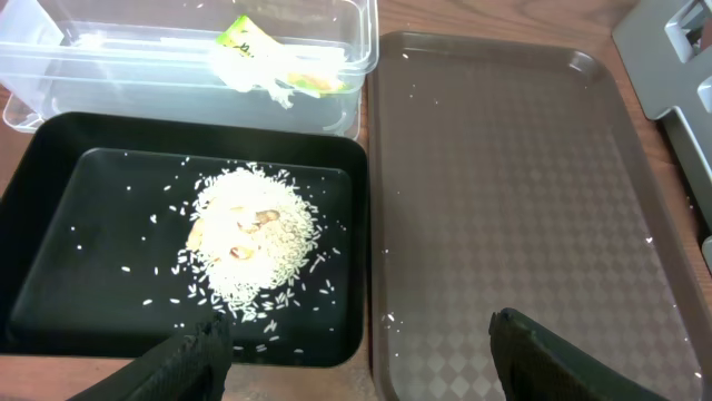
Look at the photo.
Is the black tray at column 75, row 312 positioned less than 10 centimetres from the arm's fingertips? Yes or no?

no

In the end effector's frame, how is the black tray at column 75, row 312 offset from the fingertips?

left: 21.5 centimetres, down: 12.3 centimetres and forward: 13.4 centimetres

